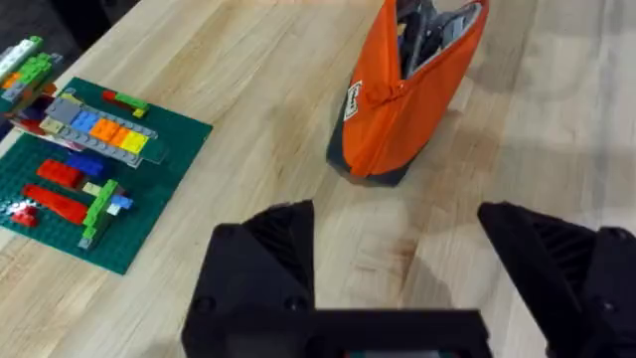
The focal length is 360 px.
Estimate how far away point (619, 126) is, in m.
0.41
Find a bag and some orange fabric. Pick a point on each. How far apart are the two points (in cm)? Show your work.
Bag: at (431, 69), depth ≈ 30.2 cm
Orange fabric: at (402, 104), depth ≈ 28.9 cm
Gap across the image ≈ 4.3 cm
Depth gap = 30.2 − 28.9 = 1.3 cm
Straight-line distance = √(gap across the image² + depth gap²) = √(4.3² + 1.3²) = 4.5 cm
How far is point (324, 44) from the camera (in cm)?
43.1
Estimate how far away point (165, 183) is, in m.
0.34
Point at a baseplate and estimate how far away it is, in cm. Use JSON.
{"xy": [149, 182], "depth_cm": 33.4}
